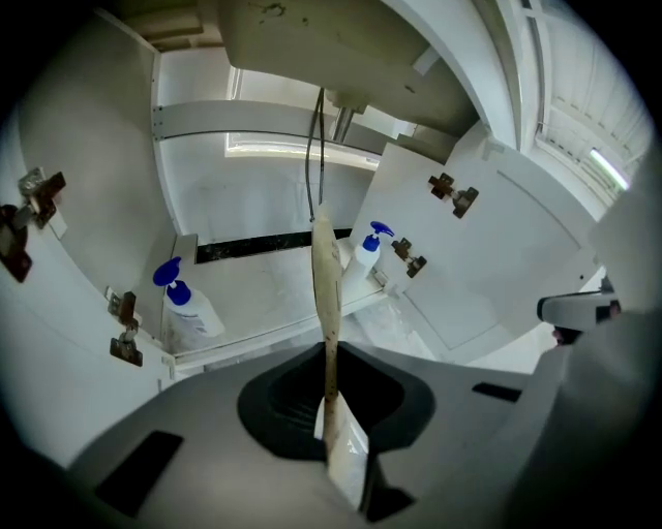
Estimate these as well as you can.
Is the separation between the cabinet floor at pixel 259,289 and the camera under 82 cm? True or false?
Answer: True
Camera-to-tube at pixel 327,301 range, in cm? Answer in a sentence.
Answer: The picture puts the tube at pixel 327,301 at a depth of 10.7 cm.
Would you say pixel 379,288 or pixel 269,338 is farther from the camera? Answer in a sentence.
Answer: Of the pair pixel 379,288 and pixel 269,338, the one farther out is pixel 379,288.
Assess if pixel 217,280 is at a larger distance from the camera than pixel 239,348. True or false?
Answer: True
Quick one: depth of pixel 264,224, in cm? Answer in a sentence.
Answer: From where the picture was taken, pixel 264,224 is about 60.1 cm away.
